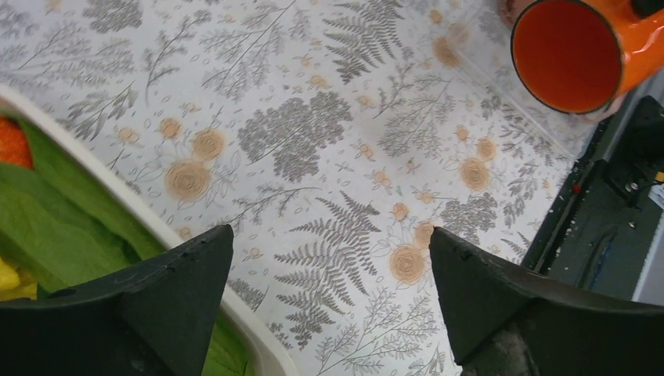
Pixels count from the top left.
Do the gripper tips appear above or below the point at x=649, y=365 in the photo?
above
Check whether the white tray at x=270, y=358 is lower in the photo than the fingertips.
yes
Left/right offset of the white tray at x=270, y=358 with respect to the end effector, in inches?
left by 1.7 in
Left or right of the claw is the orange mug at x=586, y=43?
right
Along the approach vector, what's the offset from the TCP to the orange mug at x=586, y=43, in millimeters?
~139 mm
